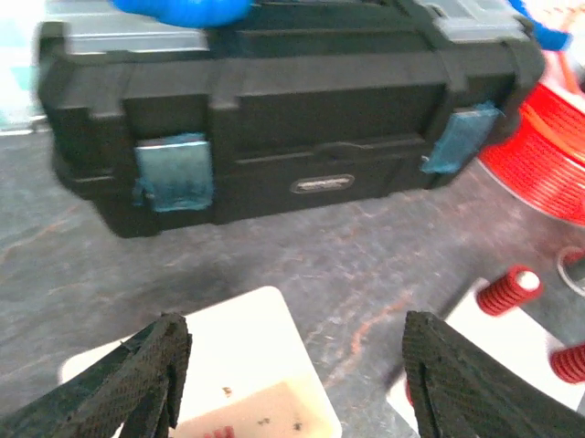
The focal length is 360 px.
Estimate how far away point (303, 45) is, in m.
0.25
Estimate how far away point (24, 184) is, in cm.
36.2
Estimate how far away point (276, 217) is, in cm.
38.6
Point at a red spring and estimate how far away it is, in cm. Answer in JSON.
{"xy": [521, 285], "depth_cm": 30.3}
